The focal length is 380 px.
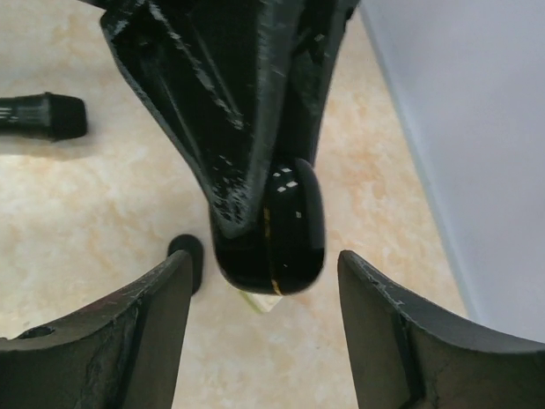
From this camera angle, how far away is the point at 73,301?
0.369 meters

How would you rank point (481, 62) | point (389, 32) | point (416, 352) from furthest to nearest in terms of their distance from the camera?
point (389, 32), point (481, 62), point (416, 352)

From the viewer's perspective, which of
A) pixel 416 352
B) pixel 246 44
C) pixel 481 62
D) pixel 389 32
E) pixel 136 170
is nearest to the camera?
pixel 416 352

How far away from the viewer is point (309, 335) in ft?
1.469

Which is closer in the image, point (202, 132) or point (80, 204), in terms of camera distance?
point (202, 132)

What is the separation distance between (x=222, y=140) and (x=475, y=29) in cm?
51.0

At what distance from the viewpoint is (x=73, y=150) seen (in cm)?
40.6

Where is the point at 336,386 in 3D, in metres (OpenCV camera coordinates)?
(0.076, 0.214, 0.443)

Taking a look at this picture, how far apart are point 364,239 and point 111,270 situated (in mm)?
316

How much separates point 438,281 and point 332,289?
177 mm

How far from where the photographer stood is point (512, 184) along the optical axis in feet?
1.595

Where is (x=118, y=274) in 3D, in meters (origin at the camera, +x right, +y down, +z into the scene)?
(-0.158, 0.072, 0.390)

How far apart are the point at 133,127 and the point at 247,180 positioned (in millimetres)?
358

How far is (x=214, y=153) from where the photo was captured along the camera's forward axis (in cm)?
12.7

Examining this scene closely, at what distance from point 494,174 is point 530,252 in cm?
10.9

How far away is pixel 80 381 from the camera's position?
6.2cm

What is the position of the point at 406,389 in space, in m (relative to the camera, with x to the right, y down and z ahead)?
(0.027, 0.037, 0.076)

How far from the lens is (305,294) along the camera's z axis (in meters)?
0.460

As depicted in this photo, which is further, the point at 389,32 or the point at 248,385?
the point at 389,32

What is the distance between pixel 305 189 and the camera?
13.1cm

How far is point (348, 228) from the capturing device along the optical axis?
1.669ft
